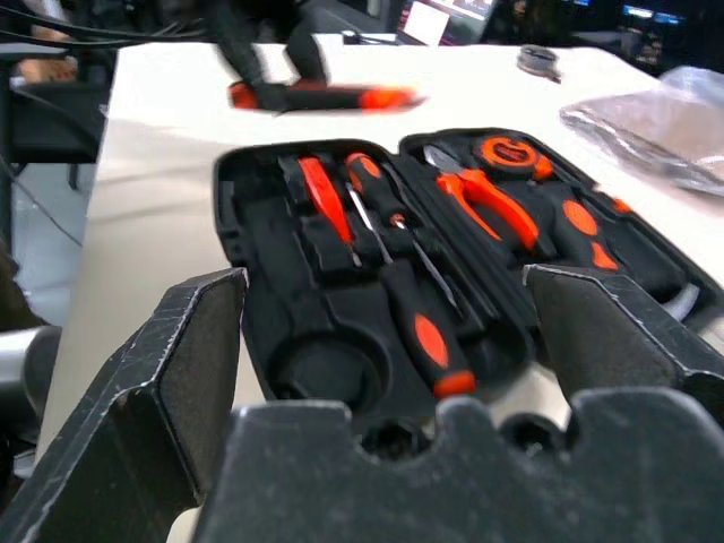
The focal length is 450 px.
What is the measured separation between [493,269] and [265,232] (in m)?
0.14

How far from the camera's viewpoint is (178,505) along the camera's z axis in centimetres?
6.4

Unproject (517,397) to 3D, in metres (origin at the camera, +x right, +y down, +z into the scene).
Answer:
(0.083, 0.065, 0.230)

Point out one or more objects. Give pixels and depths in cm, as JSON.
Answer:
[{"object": "slim red screwdriver", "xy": [322, 191], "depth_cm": 31.1}]

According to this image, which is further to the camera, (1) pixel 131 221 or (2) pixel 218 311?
(1) pixel 131 221

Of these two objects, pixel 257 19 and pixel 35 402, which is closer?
pixel 257 19

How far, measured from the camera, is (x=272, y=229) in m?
0.29

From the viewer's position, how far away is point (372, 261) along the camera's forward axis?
26.9 centimetres

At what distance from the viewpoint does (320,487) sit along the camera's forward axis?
4.2 centimetres

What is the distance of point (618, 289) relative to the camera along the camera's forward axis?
7.0 cm

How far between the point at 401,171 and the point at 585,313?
0.28 metres

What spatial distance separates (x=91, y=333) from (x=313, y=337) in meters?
0.12

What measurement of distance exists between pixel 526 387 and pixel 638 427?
0.659 ft

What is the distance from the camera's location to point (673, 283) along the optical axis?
279 mm

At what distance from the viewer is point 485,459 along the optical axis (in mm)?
44

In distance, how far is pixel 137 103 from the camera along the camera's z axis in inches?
17.48

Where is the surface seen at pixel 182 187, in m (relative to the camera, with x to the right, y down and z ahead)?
(-0.132, -0.063, 0.341)
